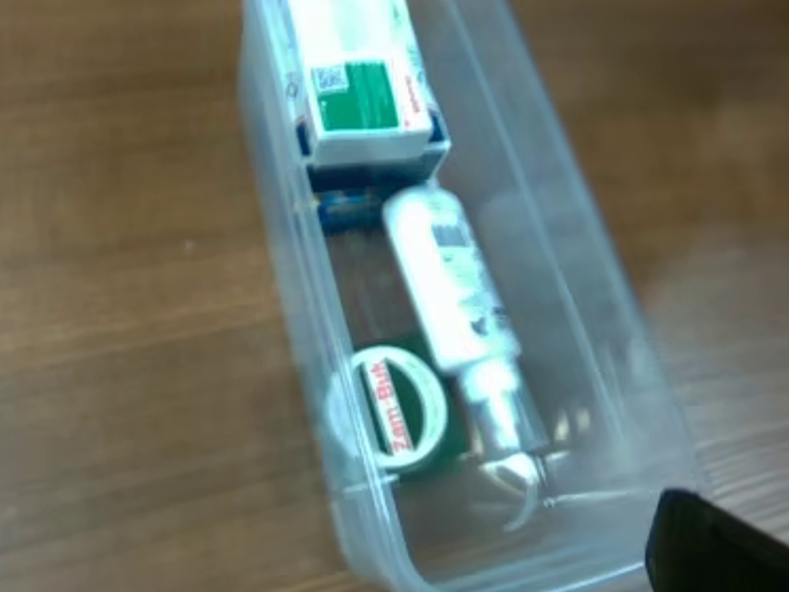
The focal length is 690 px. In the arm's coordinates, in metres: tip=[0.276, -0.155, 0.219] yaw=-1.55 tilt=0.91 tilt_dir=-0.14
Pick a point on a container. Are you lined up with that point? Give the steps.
Container: at (474, 546)
Where the gripper would land if it went straight down: (213, 576)
Error right in the picture ≈ 0.122 m
Error up in the picture ≈ 0.014 m
Picture right, in the arm's axes = (cos(yaw), sin(yaw)) = (cos(-1.55), sin(-1.55)) = (0.021, -1.000)
Picture up, in the arm's axes = (-sin(yaw), cos(yaw)) = (1.000, 0.021)
Move = error right * picture right + error up * picture up = 0.122 * (0.021, -1.000) + 0.014 * (1.000, 0.021) = (0.017, -0.122) m
Target = tip + move = (0.276, -0.155) + (0.017, -0.122) = (0.293, -0.277) m
Distance to move = sqrt(0.017^2 + (-0.122)^2) = 0.123 m
Lined up (within 0.02 m)? 0.123 >= 0.02, so no
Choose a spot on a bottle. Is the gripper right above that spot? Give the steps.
Bottle: at (460, 309)
Where the gripper would land if it went straight down: (213, 576)
Error right in the picture ≈ 0.104 m
Error up in the picture ≈ 0.117 m
Picture right, in the arm's axes = (cos(yaw), sin(yaw)) = (cos(-1.55), sin(-1.55)) = (0.021, -1.000)
Picture up, in the arm's axes = (-sin(yaw), cos(yaw)) = (1.000, 0.021)
Move = error right * picture right + error up * picture up = 0.104 * (0.021, -1.000) + 0.117 * (1.000, 0.021) = (0.119, -0.102) m
Target = tip + move = (0.276, -0.155) + (0.119, -0.102) = (0.395, -0.257) m
Distance to move = sqrt(0.119^2 + (-0.102)^2) = 0.157 m
Lined up (within 0.02 m)? 0.157 >= 0.02, so no
